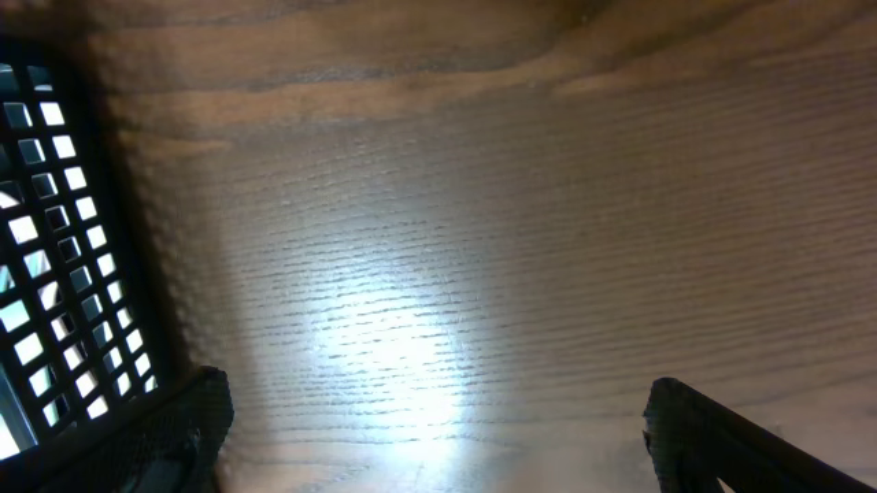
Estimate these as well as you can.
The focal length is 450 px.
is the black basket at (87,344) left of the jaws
Yes.
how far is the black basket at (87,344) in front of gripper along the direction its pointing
Approx. 6.9 cm.
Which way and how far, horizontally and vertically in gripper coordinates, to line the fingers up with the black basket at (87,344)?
13.7 cm to the left, 3.7 cm down.
